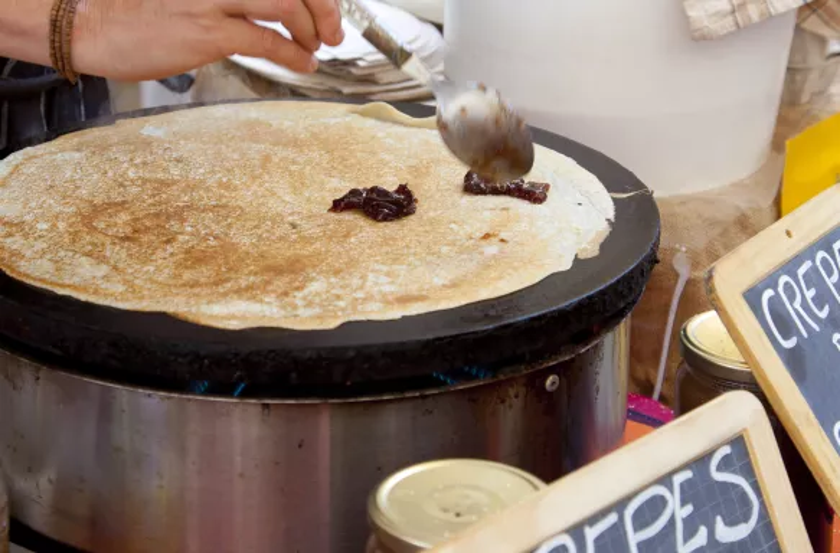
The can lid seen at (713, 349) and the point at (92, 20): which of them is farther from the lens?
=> Probably the point at (92, 20).
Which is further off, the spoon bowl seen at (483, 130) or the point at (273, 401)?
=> The spoon bowl seen at (483, 130) is the farther one.
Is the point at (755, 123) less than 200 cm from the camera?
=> yes
